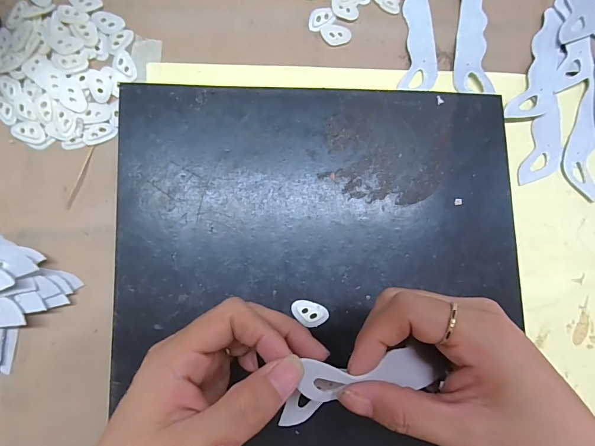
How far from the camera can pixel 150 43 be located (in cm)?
28.3

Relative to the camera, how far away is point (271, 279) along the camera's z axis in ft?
0.812

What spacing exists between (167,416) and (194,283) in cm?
10.6

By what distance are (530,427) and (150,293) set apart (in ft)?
0.739

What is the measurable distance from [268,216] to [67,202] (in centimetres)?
15.6

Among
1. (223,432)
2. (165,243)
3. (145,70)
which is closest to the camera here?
(223,432)

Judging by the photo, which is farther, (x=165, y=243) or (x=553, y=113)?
(x=553, y=113)

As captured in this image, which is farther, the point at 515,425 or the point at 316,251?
the point at 316,251

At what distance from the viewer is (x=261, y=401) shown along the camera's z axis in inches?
5.57

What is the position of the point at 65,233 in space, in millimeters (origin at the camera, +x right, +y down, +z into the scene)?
(-176, 8, 258)

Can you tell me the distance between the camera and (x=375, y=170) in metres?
0.262

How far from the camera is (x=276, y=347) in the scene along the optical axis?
0.529 ft

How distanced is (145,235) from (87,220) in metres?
0.056

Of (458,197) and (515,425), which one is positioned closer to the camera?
(515,425)

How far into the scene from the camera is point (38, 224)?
0.259 metres

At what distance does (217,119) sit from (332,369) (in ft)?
0.628

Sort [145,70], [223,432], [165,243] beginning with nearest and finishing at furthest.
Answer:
[223,432]
[165,243]
[145,70]

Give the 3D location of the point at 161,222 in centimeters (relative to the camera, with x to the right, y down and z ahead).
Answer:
(-9.8, -0.1, 24.5)

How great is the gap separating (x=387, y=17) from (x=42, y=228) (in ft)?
1.084

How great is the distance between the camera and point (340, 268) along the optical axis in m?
0.252

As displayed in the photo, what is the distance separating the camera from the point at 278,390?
5.86 inches

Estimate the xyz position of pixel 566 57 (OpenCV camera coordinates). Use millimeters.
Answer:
(239, -147, 303)

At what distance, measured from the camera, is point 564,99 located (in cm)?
30.3
